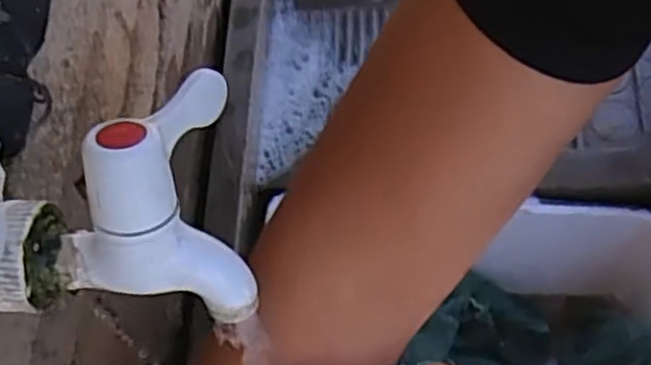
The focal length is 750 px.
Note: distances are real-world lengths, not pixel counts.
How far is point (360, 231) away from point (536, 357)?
1.792ft

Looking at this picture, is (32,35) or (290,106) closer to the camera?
(32,35)

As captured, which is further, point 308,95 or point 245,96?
point 308,95

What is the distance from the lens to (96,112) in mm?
443

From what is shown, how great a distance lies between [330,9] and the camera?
85.9cm

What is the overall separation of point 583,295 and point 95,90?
558 millimetres

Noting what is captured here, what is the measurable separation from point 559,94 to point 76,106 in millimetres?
282

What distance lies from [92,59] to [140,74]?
93 mm

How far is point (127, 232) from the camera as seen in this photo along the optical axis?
0.786 ft

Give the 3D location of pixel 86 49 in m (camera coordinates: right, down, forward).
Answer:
(-0.135, -0.075, 0.431)

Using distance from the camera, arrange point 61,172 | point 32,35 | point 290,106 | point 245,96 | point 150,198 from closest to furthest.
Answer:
1. point 150,198
2. point 32,35
3. point 61,172
4. point 245,96
5. point 290,106

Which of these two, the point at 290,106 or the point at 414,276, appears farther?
the point at 290,106

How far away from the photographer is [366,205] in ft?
0.890

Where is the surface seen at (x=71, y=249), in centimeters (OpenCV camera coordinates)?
(-8.6, 2.3, 25.8)

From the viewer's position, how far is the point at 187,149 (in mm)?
679

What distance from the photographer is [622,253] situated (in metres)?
0.779

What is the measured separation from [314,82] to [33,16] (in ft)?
1.753

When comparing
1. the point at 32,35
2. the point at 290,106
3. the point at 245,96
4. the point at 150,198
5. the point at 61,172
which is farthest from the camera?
the point at 290,106

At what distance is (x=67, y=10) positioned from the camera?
406 mm

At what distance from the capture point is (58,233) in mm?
261

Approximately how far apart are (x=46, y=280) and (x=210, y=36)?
0.519 metres

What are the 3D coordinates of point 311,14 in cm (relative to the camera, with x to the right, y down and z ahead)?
(-1.6, -19.1, 86.0)

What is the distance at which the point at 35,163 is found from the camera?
373 mm
